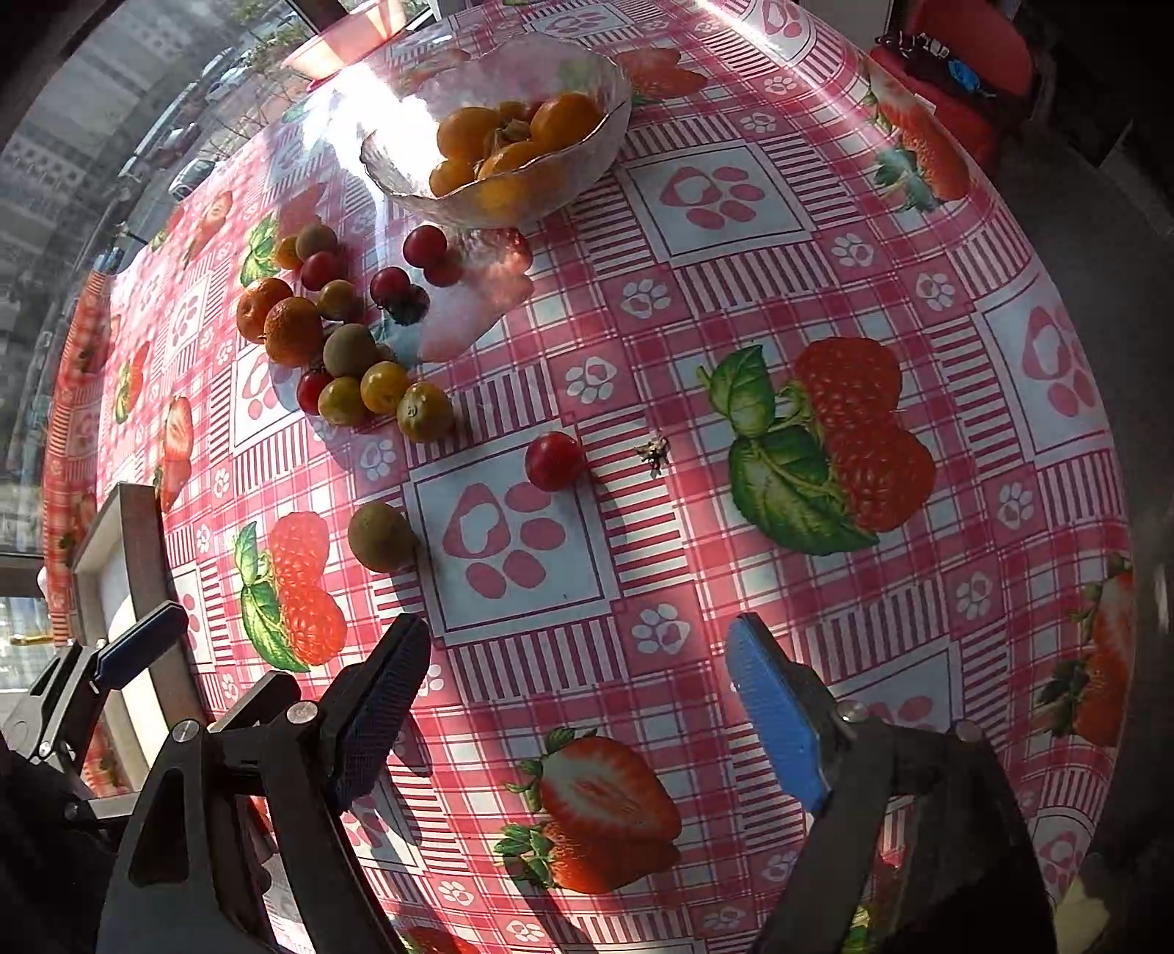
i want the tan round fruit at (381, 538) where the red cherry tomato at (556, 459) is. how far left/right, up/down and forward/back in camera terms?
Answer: right: 6.5 centimetres, up: 2.7 centimetres, back: 0.7 centimetres
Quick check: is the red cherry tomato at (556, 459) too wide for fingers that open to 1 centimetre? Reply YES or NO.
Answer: YES
